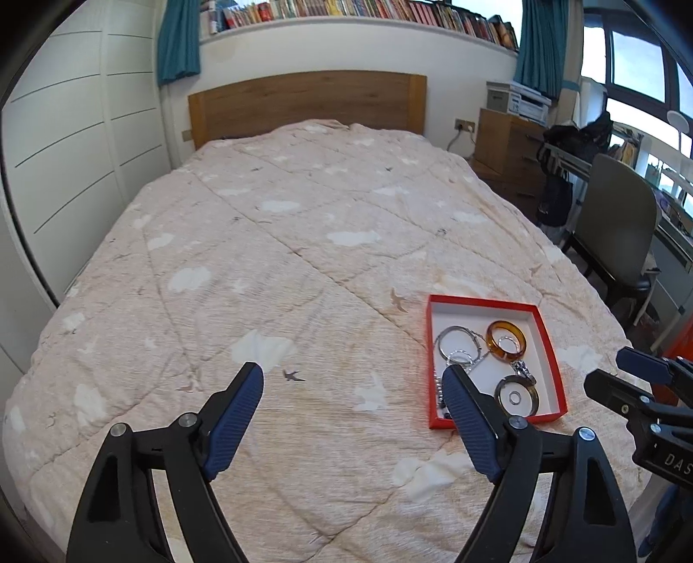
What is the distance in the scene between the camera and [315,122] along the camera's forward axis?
1248 mm

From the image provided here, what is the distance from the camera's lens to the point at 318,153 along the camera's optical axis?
1.066 m

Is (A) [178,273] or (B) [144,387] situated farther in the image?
(A) [178,273]

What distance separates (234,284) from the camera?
0.467 meters

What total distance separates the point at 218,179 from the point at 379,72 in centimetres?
121.6

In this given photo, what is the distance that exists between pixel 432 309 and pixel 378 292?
0.096m

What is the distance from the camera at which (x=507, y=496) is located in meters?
0.044

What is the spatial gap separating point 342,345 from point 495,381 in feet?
0.765

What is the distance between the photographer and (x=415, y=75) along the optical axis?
4.083 feet

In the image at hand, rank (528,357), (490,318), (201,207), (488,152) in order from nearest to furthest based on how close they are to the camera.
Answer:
(528,357)
(490,318)
(201,207)
(488,152)

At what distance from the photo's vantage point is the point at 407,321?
0.413 meters

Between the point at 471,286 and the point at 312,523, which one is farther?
the point at 471,286

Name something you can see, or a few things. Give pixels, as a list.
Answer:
- small ring (515, 397)

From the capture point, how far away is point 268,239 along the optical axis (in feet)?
1.920

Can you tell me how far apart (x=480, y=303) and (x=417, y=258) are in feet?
0.598

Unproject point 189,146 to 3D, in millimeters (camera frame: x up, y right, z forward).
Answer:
(1082, -1188, 1449)

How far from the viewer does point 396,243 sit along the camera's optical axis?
0.586 m

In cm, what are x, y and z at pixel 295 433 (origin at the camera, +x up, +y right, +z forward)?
(-16.4, -6.8, 28.3)
